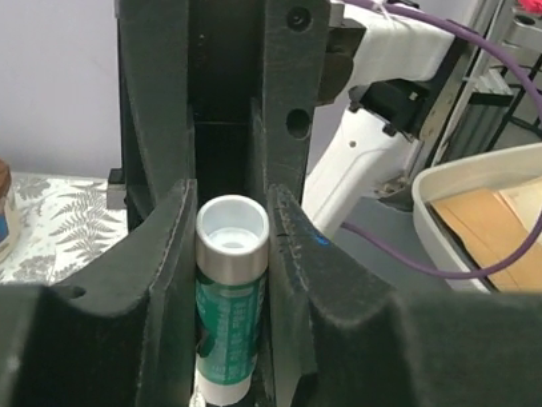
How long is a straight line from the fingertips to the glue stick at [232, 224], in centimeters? 1.5
